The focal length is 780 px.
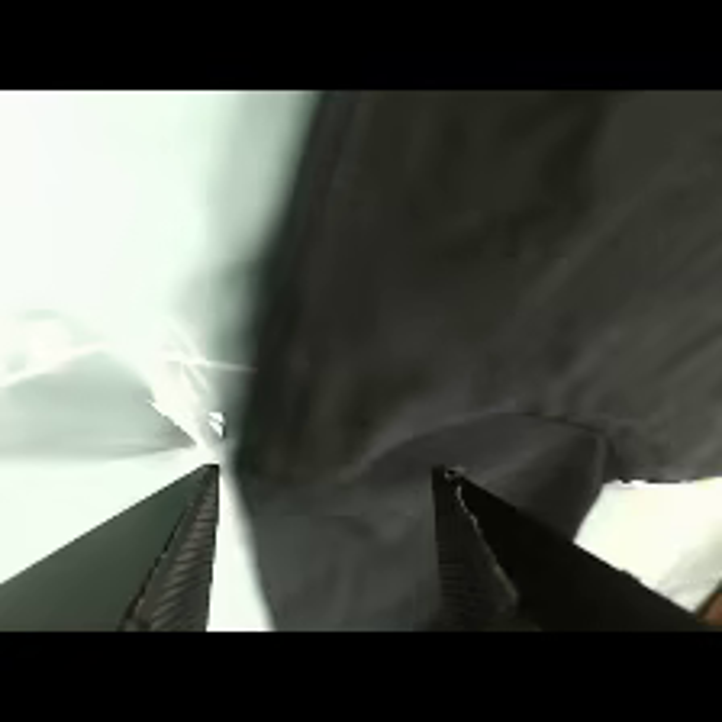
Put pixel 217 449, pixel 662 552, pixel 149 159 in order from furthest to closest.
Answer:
1. pixel 662 552
2. pixel 217 449
3. pixel 149 159

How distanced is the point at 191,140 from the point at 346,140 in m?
0.034

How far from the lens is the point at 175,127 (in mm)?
129

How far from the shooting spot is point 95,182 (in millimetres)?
126

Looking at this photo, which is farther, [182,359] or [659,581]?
[659,581]

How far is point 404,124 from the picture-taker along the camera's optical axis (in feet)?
0.518

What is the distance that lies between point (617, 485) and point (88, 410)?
0.284 meters

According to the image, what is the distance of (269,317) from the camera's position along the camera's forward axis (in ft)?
0.549

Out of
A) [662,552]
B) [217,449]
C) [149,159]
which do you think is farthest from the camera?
[662,552]

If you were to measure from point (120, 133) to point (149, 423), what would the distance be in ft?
0.210

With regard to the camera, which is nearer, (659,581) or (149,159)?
(149,159)

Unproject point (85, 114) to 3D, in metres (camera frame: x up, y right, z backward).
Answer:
(0.040, -0.039, -0.119)

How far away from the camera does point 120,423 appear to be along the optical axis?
6.29 inches

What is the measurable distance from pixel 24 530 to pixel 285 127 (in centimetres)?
9.8

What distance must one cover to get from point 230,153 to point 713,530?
0.514 m

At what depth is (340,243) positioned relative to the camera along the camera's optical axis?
16.7 cm

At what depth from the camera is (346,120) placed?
14.9 cm

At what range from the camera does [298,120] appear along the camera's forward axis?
0.142 metres

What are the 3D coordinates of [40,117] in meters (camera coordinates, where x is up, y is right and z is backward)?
(0.038, -0.044, -0.115)

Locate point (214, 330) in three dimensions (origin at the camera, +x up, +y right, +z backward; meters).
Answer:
(0.009, -0.025, -0.160)

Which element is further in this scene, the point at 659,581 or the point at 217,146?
the point at 659,581

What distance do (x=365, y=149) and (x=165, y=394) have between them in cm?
6.5

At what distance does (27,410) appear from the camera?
0.145 meters
